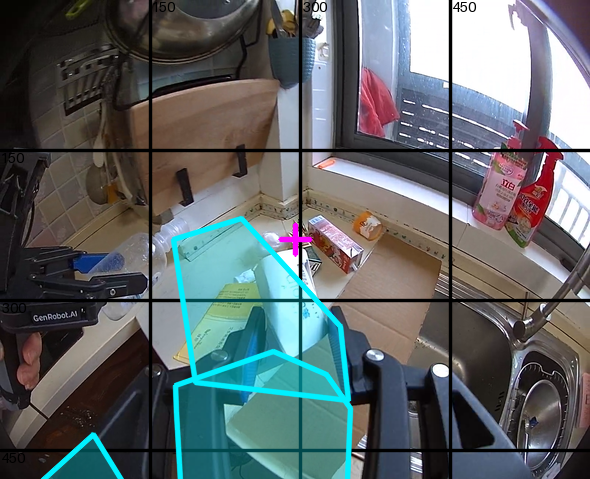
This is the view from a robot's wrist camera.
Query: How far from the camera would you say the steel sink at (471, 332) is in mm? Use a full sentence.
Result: The camera sees the steel sink at (471, 332) at a depth of 393 millimeters.
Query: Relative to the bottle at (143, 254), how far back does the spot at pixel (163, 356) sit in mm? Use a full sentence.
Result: Relative to the bottle at (143, 254), the spot at pixel (163, 356) is further back by 148 millimeters.
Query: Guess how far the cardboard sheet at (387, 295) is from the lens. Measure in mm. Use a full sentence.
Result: The z-distance from the camera to the cardboard sheet at (387, 295) is 399 millimeters.
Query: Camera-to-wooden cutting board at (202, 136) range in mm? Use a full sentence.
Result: The wooden cutting board at (202, 136) sits 339 millimeters from the camera.
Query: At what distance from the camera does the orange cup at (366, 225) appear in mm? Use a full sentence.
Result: From the lens, the orange cup at (366, 225) is about 502 millimeters away.
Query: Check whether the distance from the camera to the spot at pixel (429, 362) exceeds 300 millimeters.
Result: Yes
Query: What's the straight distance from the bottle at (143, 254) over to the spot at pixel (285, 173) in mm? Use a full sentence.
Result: The bottle at (143, 254) and the spot at pixel (285, 173) sit about 441 millimeters from each other.
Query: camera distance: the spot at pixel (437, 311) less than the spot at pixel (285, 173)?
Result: Yes
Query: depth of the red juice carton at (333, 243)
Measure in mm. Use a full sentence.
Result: Looking through the camera, the red juice carton at (333, 243) is about 445 millimeters away.
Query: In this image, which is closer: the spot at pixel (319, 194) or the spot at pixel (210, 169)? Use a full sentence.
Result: The spot at pixel (319, 194) and the spot at pixel (210, 169) differ in depth, and the closer of them is the spot at pixel (210, 169).
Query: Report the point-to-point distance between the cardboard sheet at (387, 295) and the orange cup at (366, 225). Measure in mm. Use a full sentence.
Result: The Euclidean distance from the cardboard sheet at (387, 295) to the orange cup at (366, 225) measures 177 millimeters.
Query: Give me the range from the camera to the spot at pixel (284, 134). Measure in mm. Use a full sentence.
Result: Measured from the camera, the spot at pixel (284, 134) is 476 millimeters away.
